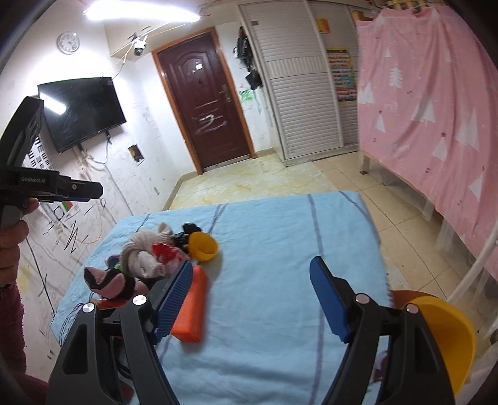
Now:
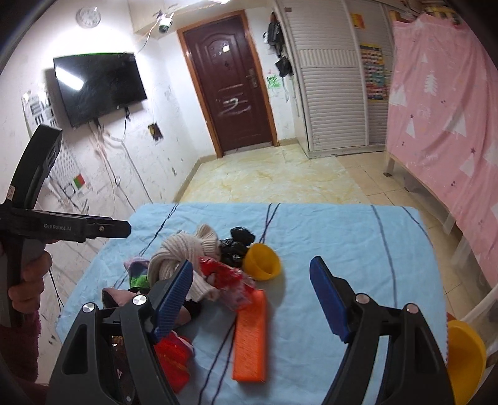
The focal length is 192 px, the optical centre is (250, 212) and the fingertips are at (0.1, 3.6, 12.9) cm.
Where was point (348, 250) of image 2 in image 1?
[278, 233]
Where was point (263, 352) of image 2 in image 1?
[199, 317]
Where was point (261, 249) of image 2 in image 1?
[200, 235]
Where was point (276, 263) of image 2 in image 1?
[215, 247]
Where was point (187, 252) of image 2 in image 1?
[146, 241]
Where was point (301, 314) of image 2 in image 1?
[232, 285]
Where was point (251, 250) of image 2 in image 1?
[192, 237]
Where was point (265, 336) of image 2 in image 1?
[202, 304]
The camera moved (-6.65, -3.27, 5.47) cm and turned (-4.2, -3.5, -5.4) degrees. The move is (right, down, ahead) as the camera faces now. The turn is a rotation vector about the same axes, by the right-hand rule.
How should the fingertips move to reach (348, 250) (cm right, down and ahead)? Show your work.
Match in image 1: (278, 233)
Lens distortion: too large to triangulate
Depth by eye ≈ 21.0 cm
Right of the camera ≈ 12.1 cm
Down from the camera ≈ 4.7 cm
From the fingertips = (right, down, depth) - fingertips = (12.1, 4.7, 21.0) - (0.1, 3.6, 12.9) = (12.0, 1.1, 8.1) cm
Between the fingers? no
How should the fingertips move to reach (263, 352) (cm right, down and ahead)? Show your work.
Match in image 1: (199, 317)
Lens distortion: too large to triangulate
Depth by eye ≈ 13.1 cm
Right of the camera ≈ 1.2 cm
Down from the camera ≈ 11.9 cm
From the fingertips = (right, down, depth) - fingertips = (1.2, 11.9, 13.1) - (0.1, 3.6, 12.9) = (1.1, 8.3, 0.2) cm
Between the fingers? no
